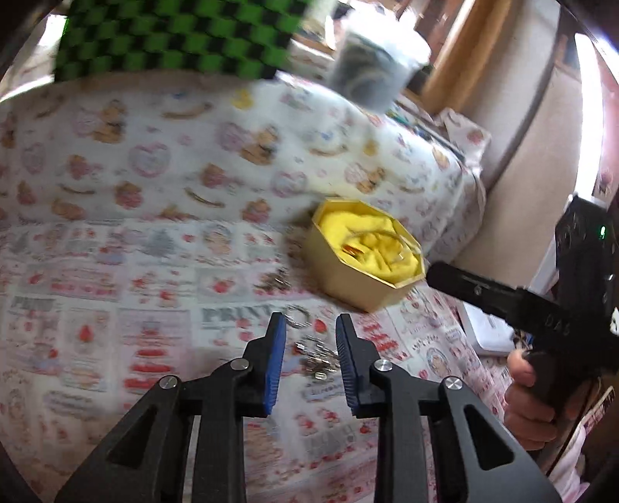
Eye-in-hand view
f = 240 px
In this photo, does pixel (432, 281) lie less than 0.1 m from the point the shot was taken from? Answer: No.
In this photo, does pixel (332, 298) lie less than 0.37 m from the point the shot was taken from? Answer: Yes.
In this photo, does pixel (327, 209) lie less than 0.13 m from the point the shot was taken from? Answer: No.
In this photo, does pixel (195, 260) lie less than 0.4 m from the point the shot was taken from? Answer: Yes.
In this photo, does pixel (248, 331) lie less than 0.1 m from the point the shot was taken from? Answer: No.
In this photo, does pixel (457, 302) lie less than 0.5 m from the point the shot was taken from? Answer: Yes.
